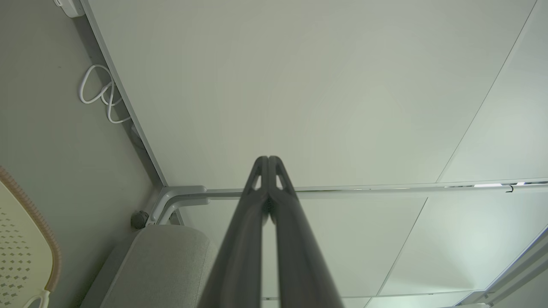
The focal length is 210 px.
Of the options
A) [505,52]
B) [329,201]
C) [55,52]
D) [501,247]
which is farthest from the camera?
[501,247]

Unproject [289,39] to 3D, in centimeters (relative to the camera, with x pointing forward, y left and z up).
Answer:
(55.1, -4.1, 28.9)

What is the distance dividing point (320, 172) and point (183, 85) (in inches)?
22.38

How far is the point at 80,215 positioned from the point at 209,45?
577 mm

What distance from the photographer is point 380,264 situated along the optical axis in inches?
45.01

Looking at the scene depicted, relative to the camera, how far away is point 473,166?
31.46 inches

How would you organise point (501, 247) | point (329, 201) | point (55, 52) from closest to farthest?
point (55, 52) → point (329, 201) → point (501, 247)

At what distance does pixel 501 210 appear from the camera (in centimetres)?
91.4

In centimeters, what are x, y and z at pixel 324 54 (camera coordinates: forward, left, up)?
(57.3, -13.8, 25.8)

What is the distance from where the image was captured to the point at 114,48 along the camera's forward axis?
0.56 metres

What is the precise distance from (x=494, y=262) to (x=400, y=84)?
1418 millimetres

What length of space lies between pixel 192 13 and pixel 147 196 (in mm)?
688

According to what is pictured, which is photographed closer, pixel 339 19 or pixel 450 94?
pixel 339 19

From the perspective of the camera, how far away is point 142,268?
0.56m

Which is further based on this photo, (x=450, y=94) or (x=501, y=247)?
(x=501, y=247)

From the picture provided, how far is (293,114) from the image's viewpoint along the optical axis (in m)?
0.67

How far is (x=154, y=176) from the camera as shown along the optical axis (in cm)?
88.2

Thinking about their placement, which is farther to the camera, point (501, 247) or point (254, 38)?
point (501, 247)

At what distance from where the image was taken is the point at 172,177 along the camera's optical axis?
83.0 cm

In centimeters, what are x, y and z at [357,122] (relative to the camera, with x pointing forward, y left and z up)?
(69.2, -27.7, 8.4)

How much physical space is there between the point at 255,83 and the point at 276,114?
0.396ft

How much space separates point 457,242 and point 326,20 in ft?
4.19

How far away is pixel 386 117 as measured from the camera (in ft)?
2.23
